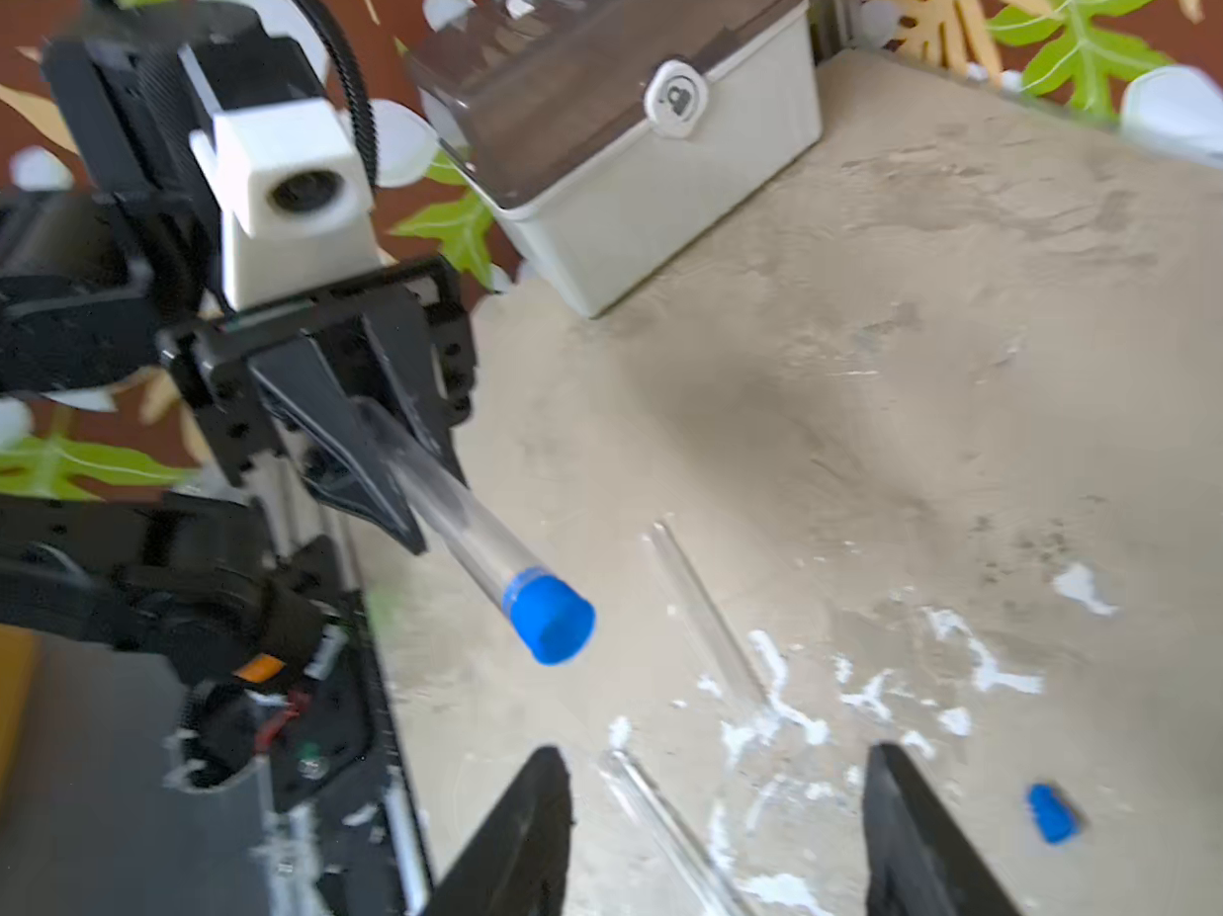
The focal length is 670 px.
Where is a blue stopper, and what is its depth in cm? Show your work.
Location: (553, 618)
Edges: (523, 573), (577, 652)
Span in the image = √((577 - 523)² + (652 - 573)²) = 96 px
Physical span ≈ 2.1 cm
Depth = focal length · physical span / span in the image = 670 · 2.1 / 96 = 14.7 cm
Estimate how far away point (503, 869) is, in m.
0.07
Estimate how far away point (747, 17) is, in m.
0.56
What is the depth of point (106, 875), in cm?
44.2
